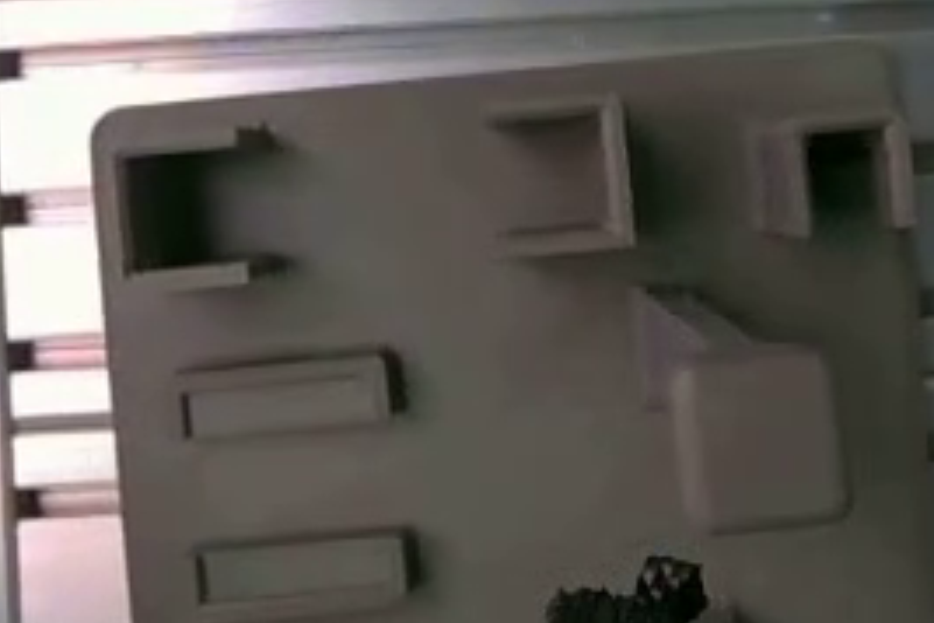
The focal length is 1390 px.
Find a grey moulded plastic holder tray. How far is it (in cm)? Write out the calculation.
Pixel: (470, 306)
Edge pixels: (115, 468), (923, 393)
Size in the image = sqrt((923 - 115)^2 + (468 - 393)^2) = 811 px
Physical size: about 21.8 cm
Depth = focal length * physical size / size in the image = 1390 * 21.8 / 811 = 37.4 cm
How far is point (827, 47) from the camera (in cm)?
37.8
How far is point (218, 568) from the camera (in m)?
0.360
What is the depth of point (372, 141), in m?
0.373
